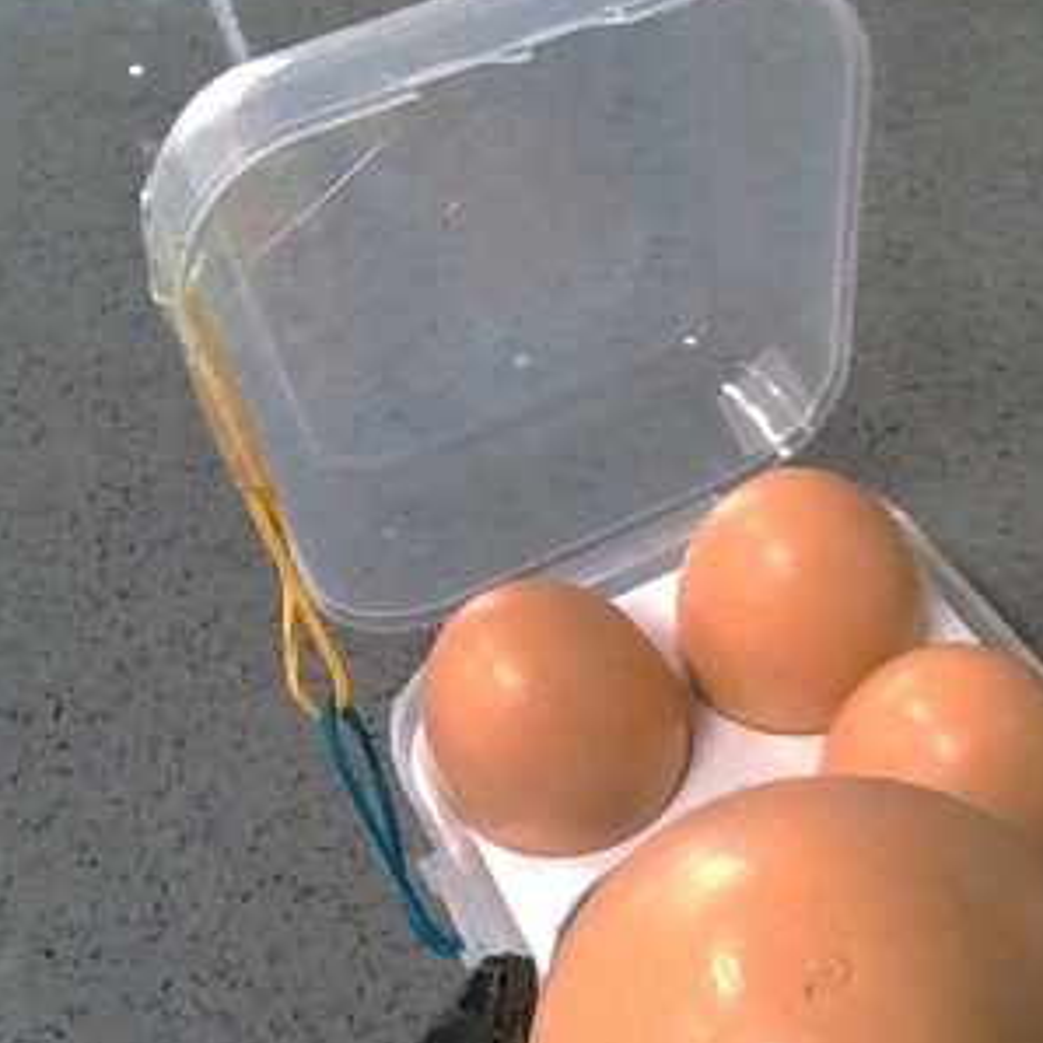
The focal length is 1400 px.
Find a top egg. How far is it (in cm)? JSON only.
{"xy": [803, 593], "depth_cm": 22.4}
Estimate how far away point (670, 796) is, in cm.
22.9
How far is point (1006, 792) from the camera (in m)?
0.20
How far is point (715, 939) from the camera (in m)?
0.08
